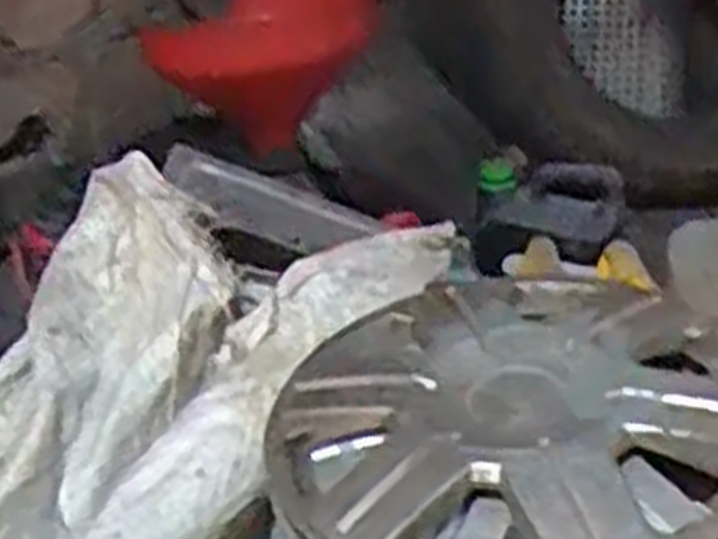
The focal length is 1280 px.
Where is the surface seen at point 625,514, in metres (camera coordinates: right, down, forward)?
(0.165, 0.151, 0.801)

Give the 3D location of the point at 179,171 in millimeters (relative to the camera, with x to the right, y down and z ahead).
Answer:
(-156, -85, 1106)

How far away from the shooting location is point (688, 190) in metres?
2.54

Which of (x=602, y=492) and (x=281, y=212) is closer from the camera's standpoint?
(x=602, y=492)

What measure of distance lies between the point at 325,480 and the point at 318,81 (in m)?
0.58

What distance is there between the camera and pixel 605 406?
2.842 feet

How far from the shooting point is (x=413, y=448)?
0.85m

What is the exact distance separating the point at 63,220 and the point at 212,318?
208 mm

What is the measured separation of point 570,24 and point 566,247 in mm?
827

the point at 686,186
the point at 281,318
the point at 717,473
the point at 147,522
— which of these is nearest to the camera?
the point at 717,473

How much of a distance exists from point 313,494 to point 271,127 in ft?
1.93

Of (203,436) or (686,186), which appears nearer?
(203,436)

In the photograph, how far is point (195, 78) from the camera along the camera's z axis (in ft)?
4.20

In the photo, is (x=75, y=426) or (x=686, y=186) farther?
(x=686, y=186)

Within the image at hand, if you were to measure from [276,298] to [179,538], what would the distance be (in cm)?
21.8

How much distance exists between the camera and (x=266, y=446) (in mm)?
910

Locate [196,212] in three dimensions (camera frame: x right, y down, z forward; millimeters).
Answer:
(-134, -48, 1051)

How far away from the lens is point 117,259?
106.8cm

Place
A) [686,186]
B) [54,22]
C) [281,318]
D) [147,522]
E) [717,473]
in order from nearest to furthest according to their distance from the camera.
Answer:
[717,473]
[147,522]
[281,318]
[54,22]
[686,186]

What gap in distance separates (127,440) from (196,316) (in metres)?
0.11

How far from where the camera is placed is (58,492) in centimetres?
95.7

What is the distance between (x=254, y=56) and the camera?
127.6 cm

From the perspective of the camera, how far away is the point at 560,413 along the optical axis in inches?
33.99
